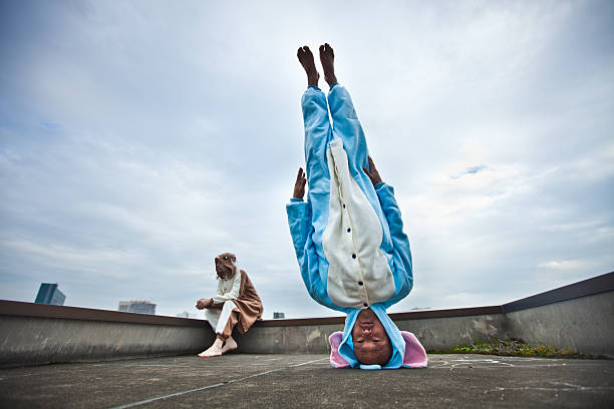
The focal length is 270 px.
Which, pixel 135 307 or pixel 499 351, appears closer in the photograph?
pixel 499 351

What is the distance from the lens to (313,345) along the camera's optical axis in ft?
13.1

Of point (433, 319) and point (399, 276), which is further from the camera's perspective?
point (433, 319)

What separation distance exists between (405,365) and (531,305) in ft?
6.14

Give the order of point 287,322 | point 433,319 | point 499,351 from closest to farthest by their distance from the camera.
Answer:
point 499,351, point 433,319, point 287,322

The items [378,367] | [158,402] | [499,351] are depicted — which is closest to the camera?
[158,402]

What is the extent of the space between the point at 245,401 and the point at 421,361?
4.42ft

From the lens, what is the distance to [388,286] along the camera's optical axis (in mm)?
1646

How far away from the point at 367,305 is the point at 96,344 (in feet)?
8.37

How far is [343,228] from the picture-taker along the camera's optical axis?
1.72 meters

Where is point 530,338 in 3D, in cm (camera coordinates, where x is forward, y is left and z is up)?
(274, -230, -138)

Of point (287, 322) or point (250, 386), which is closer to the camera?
point (250, 386)

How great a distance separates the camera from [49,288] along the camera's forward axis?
47750 mm

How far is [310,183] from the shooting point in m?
2.04

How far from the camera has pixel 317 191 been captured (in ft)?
6.49

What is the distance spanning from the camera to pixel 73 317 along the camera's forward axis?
231 centimetres

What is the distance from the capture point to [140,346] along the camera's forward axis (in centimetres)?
296

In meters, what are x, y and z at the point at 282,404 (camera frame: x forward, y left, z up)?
(0.83, 0.08, -0.63)

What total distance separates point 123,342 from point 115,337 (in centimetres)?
13

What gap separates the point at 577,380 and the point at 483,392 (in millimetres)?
344

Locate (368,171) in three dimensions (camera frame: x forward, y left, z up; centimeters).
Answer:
(202, -47, 25)

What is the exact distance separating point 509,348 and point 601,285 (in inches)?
50.6

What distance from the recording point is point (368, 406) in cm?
78
